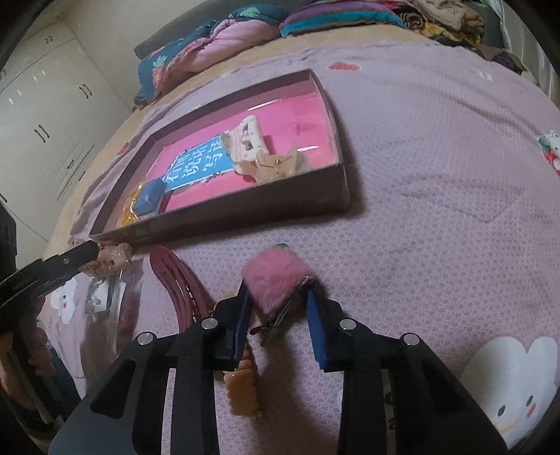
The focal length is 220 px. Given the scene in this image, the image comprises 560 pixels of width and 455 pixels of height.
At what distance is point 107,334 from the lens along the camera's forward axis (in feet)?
0.511

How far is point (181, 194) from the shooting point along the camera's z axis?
0.221 metres

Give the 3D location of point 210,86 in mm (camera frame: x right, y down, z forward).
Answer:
(-181, -387, 464)

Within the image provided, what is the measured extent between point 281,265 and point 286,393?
0.241ft

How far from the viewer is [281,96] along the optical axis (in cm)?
26.9

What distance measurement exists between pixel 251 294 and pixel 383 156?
0.140 metres

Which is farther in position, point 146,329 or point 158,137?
point 158,137

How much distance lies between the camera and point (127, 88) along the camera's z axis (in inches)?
68.34

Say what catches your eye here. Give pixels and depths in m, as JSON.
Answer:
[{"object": "pink fluffy hair clip", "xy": [277, 282], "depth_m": 0.105}]

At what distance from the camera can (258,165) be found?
0.153 meters

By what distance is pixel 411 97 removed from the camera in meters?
0.175

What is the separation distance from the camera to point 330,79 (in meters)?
0.255

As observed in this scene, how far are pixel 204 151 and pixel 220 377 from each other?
249mm

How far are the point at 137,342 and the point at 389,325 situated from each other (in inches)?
4.57

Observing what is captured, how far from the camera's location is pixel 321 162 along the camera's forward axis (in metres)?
0.169

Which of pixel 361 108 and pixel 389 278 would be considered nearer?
pixel 389 278

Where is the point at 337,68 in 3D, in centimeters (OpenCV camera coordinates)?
(10.0, -27.3, 27.8)

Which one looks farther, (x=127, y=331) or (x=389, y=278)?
(x=127, y=331)
